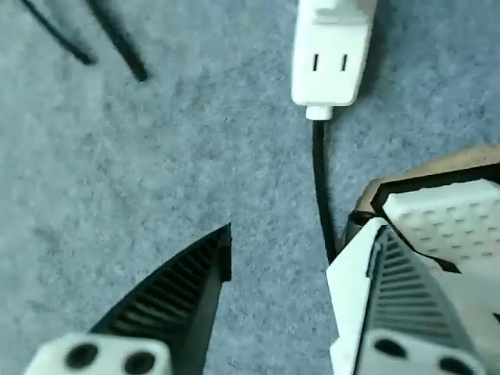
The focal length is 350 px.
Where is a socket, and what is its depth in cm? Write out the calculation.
Pixel: (333, 55)
Edges: (292, 53), (365, 62)
Apparent size = sqrt((365 - 292)^2 + (62 - 53)^2) = 74 px
Physical size ≈ 2.9 cm
Depth = focal length * physical size / apparent size = 350 * 2.9 / 74 = 13.7 cm
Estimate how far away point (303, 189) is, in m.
0.188
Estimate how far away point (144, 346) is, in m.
0.075
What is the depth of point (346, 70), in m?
0.141
